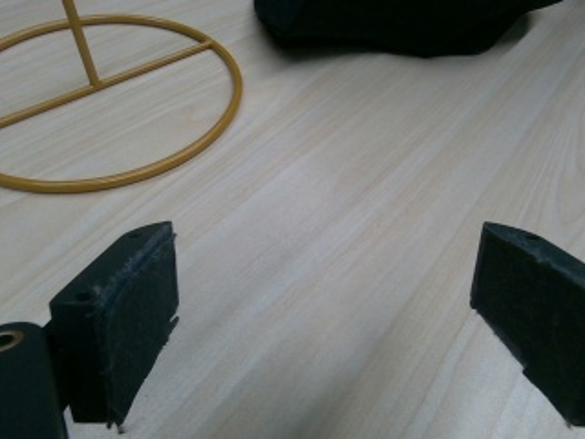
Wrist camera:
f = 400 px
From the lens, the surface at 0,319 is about 142 mm away.
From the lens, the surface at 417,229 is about 183 mm away.
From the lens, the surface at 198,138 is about 209 mm away.
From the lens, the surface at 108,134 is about 206 mm away.
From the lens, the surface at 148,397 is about 131 mm away.
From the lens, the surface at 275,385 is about 137 mm away.
